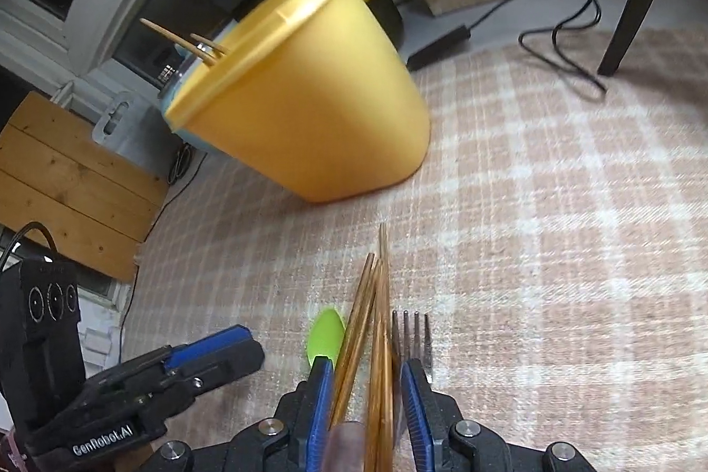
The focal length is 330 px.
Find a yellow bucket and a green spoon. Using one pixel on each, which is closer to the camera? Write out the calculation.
Yellow bucket: at (312, 98), depth ≈ 14.8 cm
Green spoon: at (327, 331), depth ≈ 18.9 cm
Depths: 14.8 < 18.9
Closer to the camera: yellow bucket
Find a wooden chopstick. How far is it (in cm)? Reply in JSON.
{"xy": [347, 348], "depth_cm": 18.4}
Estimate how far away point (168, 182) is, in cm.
61.2
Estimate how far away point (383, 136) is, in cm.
18.2
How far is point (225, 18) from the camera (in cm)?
33.1
